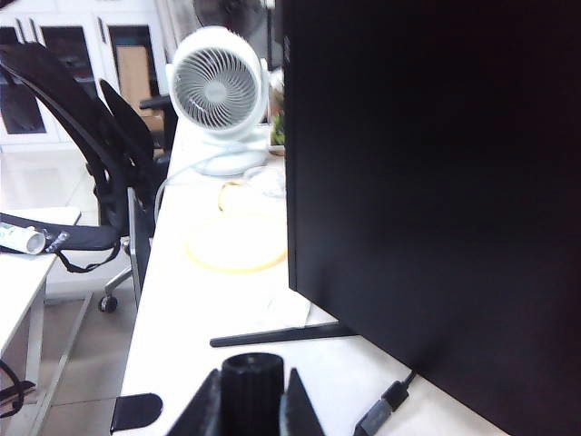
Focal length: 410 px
- What's the spatial distance between the white fan at pixel 216,91 and pixel 113,328? A rough figure will do.
- 1044 mm
- What's the spatial distance between pixel 379,310 and pixel 123,171? A rough figure will do.
- 1137 mm
- What's the spatial distance between pixel 237,181 and pixel 90,181? A rough figure will do.
- 2031 mm
- What's the spatial distance between pixel 455,247 and pixel 492,79? A rough figure will do.
- 135 mm
- Estimate how far from the lens pixel 113,328 is. A rough figure will do.
- 1527 mm
- Of the two, pixel 492,79 and the white fan at pixel 216,91, which one is farther back?
- the white fan at pixel 216,91
- Is pixel 90,181 less than 3000 mm away from where the picture was taken? Write 1 for yes and 0 for no.
- 1
